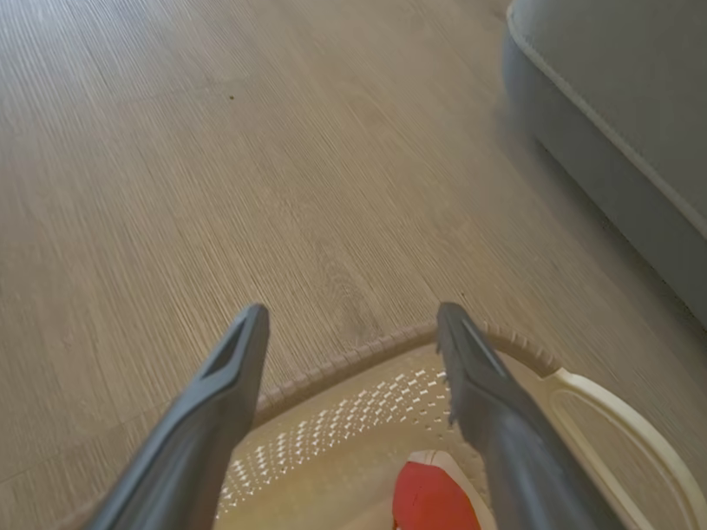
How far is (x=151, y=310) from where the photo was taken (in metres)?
0.354

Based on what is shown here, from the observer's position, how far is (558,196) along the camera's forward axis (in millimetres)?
500

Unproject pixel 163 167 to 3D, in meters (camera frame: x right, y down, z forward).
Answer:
(-0.188, -0.096, 0.422)

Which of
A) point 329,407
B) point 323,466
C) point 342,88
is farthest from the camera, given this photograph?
point 342,88

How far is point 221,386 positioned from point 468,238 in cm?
39.9

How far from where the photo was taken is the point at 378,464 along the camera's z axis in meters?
0.313

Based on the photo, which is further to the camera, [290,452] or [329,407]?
[290,452]

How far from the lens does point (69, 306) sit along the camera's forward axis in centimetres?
34.4

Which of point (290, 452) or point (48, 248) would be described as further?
point (48, 248)

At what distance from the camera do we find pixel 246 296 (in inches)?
14.65

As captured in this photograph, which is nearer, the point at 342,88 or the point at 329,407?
the point at 329,407

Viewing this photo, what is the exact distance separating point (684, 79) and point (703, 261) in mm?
158

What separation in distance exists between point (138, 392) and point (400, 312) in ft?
0.732

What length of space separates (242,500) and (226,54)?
1.583 ft

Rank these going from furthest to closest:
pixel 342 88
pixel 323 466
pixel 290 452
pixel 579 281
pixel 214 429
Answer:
pixel 342 88
pixel 579 281
pixel 323 466
pixel 290 452
pixel 214 429

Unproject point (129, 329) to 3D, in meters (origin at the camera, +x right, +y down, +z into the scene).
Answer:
(-0.181, 0.052, 0.344)

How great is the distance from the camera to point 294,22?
1.872 feet

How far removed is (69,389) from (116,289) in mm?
85

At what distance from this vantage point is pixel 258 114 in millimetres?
479

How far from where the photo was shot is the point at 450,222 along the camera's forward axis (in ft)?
1.486

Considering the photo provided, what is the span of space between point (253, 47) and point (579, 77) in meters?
0.380

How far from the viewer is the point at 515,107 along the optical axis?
1.605ft

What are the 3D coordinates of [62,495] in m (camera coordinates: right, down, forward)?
(-0.197, 0.156, 0.284)
